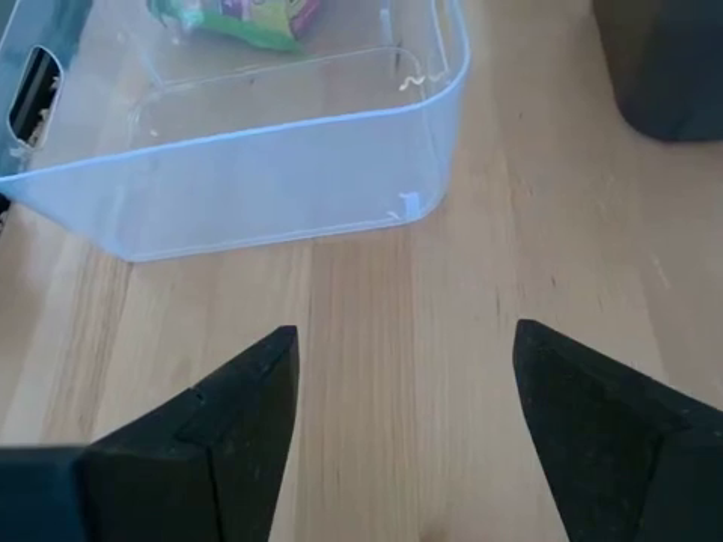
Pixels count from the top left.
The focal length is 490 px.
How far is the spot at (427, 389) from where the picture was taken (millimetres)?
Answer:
196 mm
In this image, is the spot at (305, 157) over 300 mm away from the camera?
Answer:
no
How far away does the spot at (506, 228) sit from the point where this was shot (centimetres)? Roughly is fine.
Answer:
22 cm
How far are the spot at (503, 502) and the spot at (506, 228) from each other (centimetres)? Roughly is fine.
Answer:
11 cm
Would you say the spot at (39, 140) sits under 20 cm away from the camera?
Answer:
no
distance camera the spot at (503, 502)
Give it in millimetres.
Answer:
173 mm
